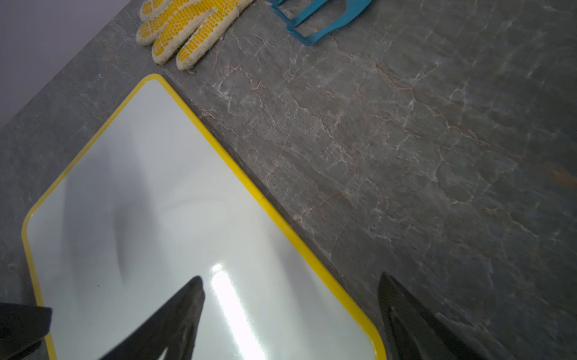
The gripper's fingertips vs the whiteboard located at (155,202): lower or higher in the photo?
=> In the photo, the gripper's fingertips appear lower than the whiteboard located at (155,202).
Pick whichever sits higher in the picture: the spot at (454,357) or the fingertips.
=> In the picture, the fingertips appear higher than the spot at (454,357).
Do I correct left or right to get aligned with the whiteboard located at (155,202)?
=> From what I can see, left.
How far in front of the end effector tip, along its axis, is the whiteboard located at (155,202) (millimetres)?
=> Roughly 79 mm ahead of the tips.
